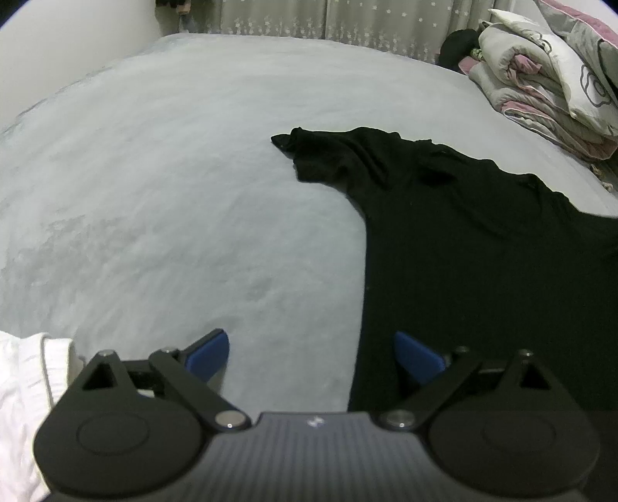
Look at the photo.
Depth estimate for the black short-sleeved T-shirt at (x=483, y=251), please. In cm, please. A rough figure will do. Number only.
22
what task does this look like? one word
Folding
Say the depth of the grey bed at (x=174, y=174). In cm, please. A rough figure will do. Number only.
24
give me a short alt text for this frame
Gripper facing dark garment on bed
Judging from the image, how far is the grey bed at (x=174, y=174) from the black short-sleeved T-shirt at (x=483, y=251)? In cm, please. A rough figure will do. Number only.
29
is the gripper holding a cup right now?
No, no cup
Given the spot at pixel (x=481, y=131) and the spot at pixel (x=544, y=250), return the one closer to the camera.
spot at pixel (x=544, y=250)
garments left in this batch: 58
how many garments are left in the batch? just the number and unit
58 garments
